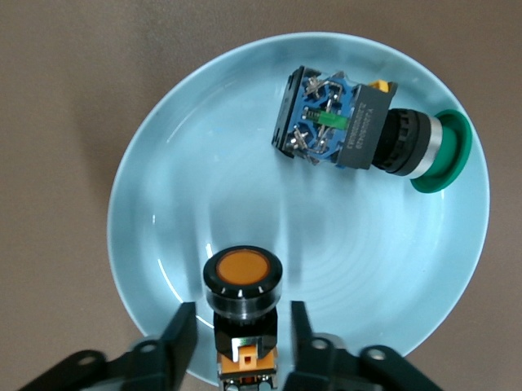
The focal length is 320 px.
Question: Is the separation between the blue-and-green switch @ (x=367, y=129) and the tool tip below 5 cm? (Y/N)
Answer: N

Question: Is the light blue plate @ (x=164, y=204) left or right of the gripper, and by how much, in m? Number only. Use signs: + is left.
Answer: 0.037

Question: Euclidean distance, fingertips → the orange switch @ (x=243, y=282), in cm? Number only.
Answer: 4.0

